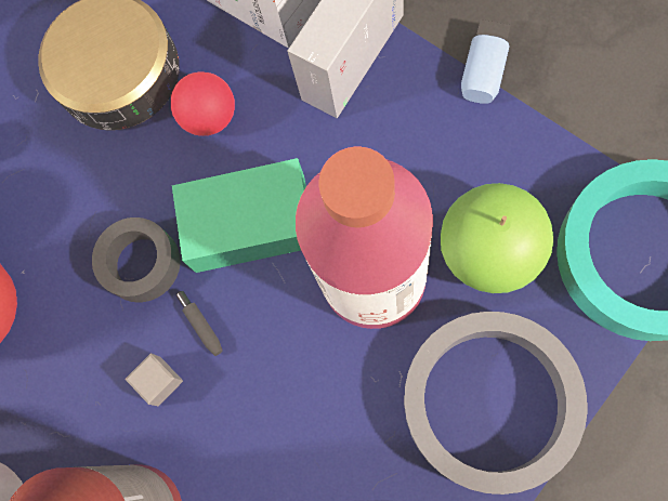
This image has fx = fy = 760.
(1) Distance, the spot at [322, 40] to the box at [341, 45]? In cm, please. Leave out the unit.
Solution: 1.2
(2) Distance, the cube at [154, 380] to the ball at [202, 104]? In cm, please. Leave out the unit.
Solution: 16.7
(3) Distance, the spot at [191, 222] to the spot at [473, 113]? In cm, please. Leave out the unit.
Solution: 19.0
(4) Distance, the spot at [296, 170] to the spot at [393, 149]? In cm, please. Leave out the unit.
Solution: 6.9
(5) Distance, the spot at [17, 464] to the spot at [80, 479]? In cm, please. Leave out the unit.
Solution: 13.7
